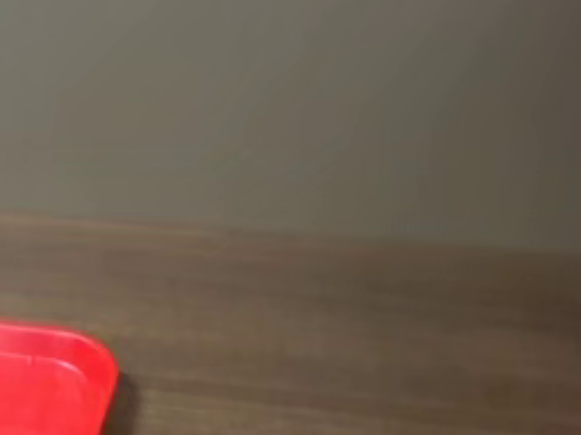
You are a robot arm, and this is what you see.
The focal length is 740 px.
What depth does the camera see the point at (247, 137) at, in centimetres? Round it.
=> 59
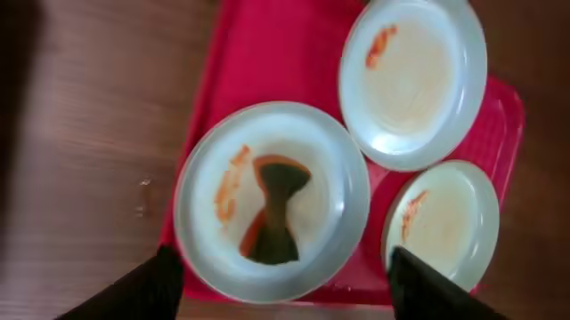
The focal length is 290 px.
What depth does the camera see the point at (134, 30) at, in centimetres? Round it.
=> 22
